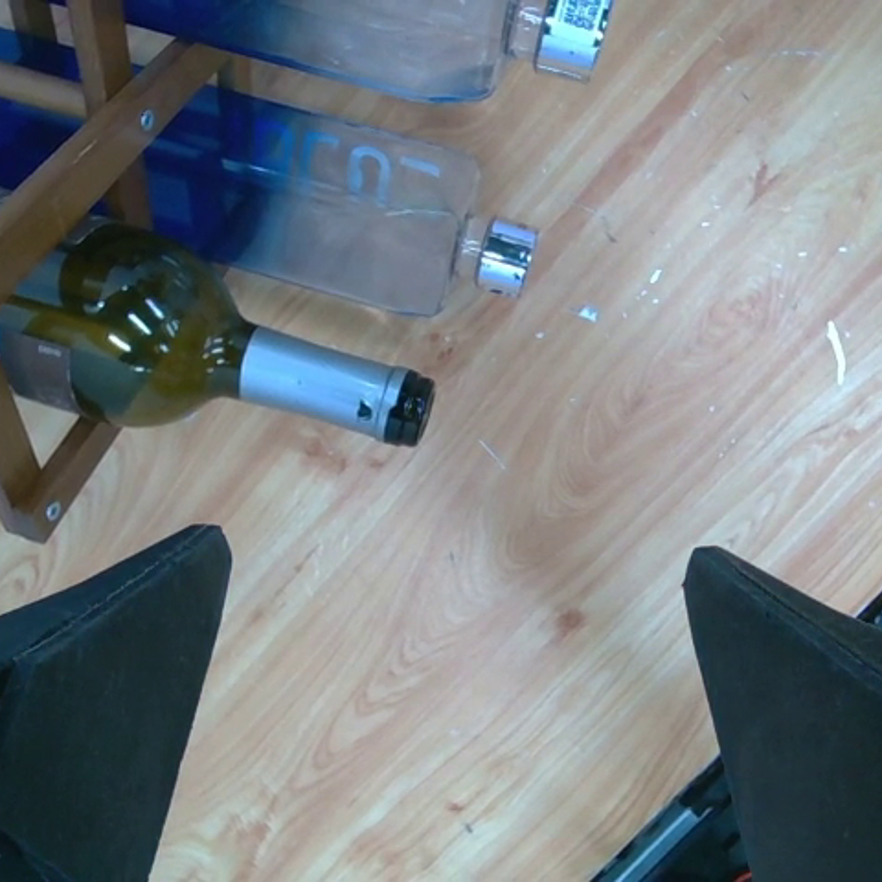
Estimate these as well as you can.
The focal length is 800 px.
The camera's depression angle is 84 degrees.
